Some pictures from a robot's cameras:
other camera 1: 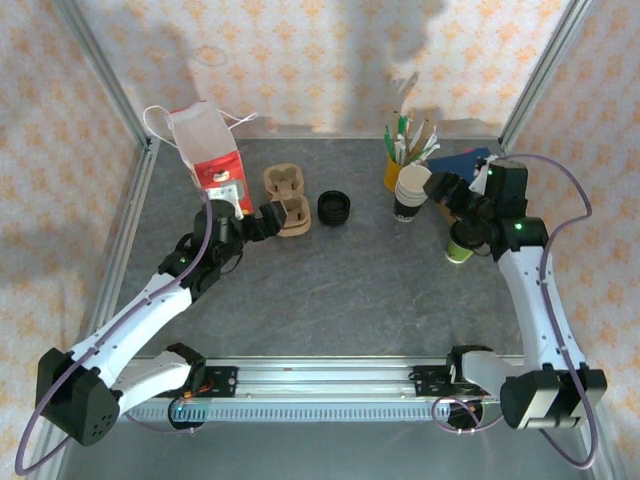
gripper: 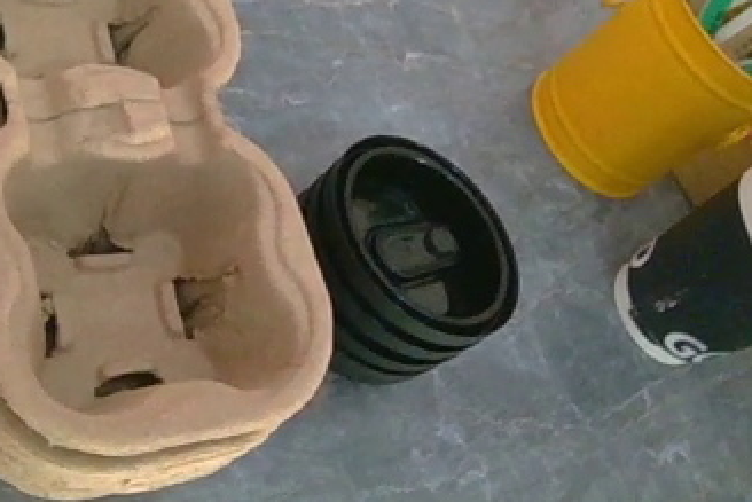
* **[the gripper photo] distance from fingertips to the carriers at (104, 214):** 0.21 metres.
